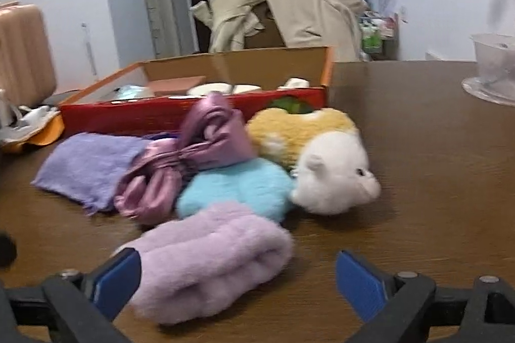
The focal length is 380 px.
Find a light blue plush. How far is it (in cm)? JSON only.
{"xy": [233, 190], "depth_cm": 28.1}
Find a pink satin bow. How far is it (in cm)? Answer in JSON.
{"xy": [184, 154], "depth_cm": 30.2}
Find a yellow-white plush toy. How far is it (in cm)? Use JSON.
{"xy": [330, 165], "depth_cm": 25.7}
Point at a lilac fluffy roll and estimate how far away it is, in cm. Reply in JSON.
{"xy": [218, 250], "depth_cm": 21.3}
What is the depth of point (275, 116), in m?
0.330
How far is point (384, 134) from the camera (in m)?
0.407
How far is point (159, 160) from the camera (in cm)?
30.4
